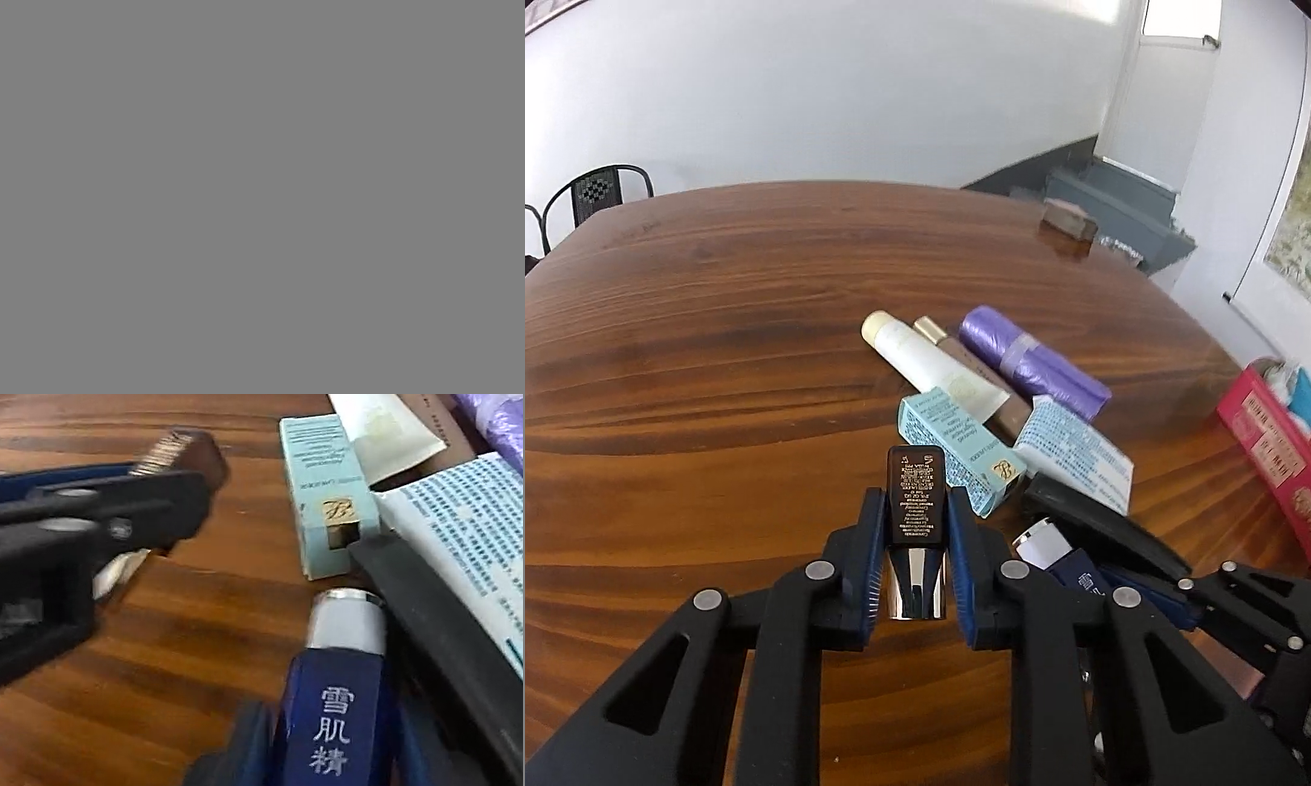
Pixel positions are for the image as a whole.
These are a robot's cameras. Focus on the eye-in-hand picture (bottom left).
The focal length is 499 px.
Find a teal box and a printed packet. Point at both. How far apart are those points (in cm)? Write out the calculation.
Teal box: pixel (329, 489), depth ≈ 15.5 cm
Printed packet: pixel (502, 554), depth ≈ 13.8 cm
Difference across the image ≈ 5.4 cm
Depth difference = 15.5 - 13.8 = 1.7 cm
Total distance = sqrt(difference across the image^2 + depth difference^2) = sqrt(5.4^2 + 1.7^2) = 5.7 cm
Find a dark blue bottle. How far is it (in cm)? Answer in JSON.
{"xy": [333, 756], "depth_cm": 10.1}
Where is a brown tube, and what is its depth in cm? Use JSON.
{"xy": [425, 408], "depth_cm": 20.4}
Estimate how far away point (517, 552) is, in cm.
13.9
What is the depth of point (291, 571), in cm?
16.6
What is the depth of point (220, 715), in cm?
13.3
